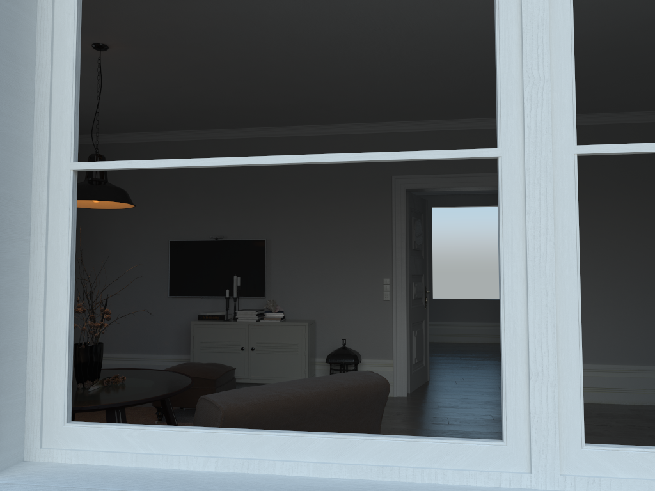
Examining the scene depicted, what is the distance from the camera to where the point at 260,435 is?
1.23 metres

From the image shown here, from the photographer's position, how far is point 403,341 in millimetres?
5626

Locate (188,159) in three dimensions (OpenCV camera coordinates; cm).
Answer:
(-32, -19, 129)

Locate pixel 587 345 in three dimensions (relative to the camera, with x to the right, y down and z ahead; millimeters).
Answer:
(2465, 984, 5377)

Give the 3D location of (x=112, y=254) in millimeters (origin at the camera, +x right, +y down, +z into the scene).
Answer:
(-2346, 134, 6182)

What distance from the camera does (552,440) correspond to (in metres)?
1.13

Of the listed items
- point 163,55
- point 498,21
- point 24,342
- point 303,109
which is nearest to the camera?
point 498,21

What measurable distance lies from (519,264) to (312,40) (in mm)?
2944

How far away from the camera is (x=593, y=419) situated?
15.4ft

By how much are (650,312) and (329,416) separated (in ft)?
14.4

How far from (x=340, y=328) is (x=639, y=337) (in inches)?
111

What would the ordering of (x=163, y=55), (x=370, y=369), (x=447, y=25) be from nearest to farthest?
(x=447, y=25)
(x=163, y=55)
(x=370, y=369)

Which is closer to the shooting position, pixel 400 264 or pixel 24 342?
pixel 24 342

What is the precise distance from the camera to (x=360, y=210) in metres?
5.79

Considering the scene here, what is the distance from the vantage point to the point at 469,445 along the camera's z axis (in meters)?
1.16

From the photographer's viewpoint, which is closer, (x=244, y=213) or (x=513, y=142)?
(x=513, y=142)

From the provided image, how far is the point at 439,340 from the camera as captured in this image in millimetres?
10096

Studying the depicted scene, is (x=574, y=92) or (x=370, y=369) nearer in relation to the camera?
(x=574, y=92)

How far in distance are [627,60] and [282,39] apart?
2.47 m

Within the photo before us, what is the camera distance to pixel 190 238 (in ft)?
19.8

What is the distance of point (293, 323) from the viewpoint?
17.4 feet

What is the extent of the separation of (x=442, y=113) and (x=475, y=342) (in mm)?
5687

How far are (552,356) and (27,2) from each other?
4.63 ft
